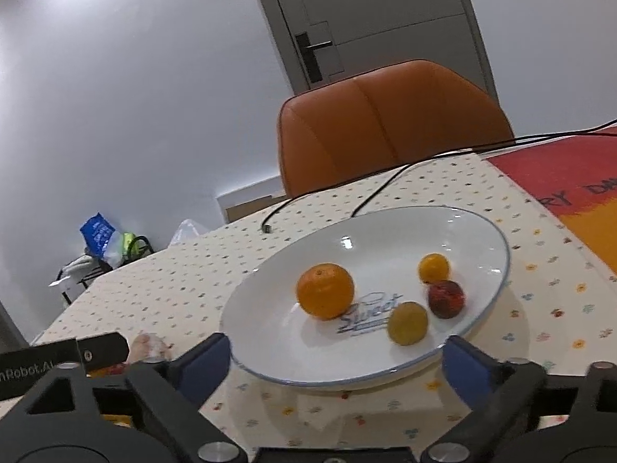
1. Set the gripper width for the small orange near <324, 291>: how wide is it?
1.7 inches
2. Please give distance of the dark red fruit near <447, 300> from the small orange near <324, 291>.
3.4 inches
3. What gripper opening do I need for the small yellow fruit near <409, 319>?
1.0 inches
